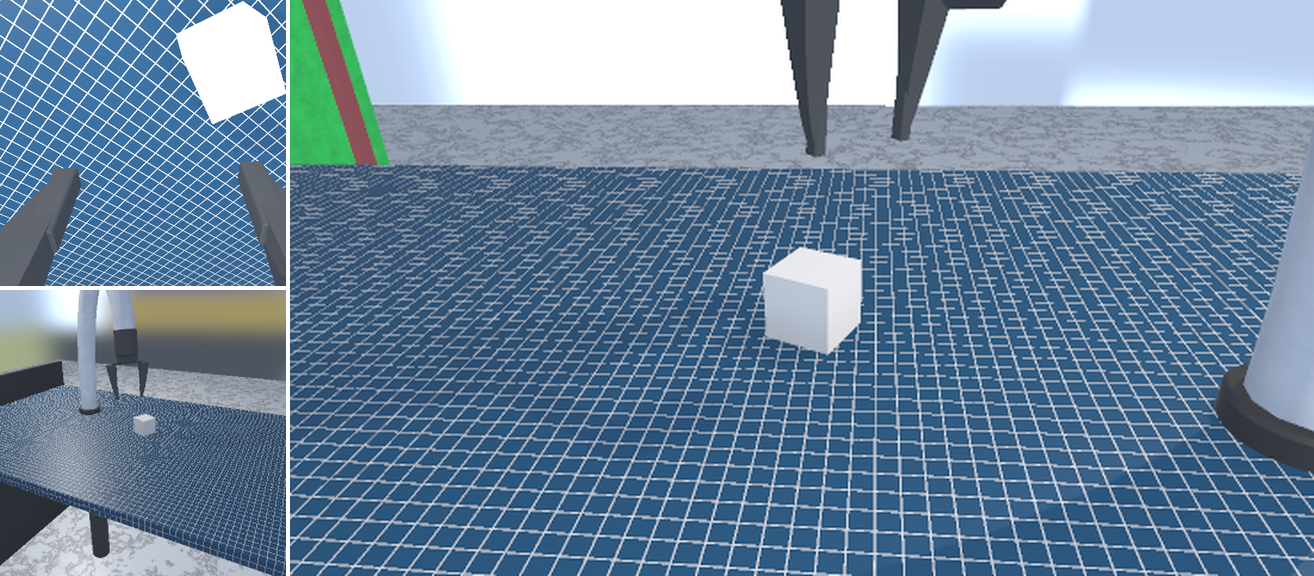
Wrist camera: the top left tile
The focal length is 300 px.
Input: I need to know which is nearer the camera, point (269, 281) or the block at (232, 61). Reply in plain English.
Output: The block at (232, 61) is nearer.
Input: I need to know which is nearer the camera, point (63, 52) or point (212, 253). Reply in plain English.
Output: Point (63, 52) is nearer.
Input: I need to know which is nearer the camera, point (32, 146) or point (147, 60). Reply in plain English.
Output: Point (147, 60) is nearer.
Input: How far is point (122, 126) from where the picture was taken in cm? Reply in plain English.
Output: I'd estimate 28.0 centimetres.
